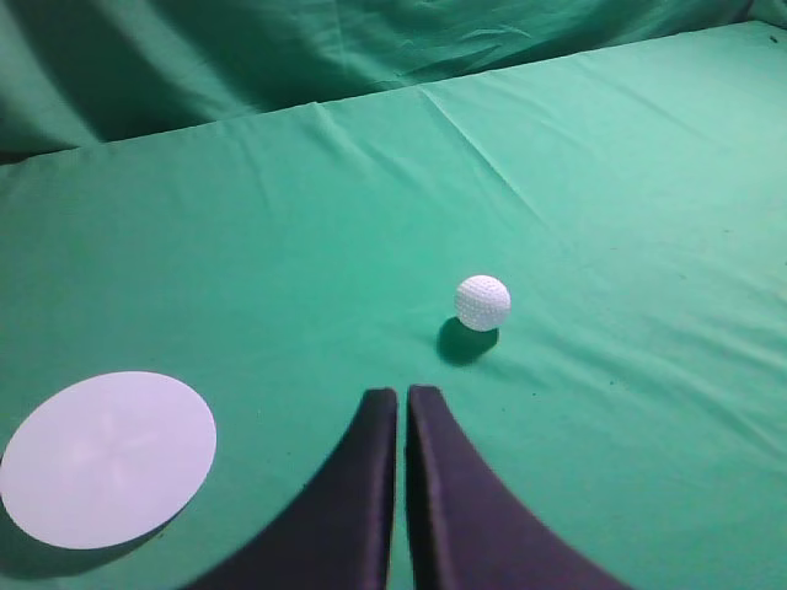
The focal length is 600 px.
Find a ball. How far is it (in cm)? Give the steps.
Position in the image: (482, 301)
Opposite edges: (482, 275), (482, 331)
Size in pixels = 331 - 275 = 56 px
True size ~ 3.9 cm
Depth = focal length * true size / size in pixels = 600 * 3.9 / 56 = 41.8 cm
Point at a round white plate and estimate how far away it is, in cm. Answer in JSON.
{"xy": [116, 451], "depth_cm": 36.9}
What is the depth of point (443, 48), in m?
0.778
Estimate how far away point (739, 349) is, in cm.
42.1
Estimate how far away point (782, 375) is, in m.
0.403
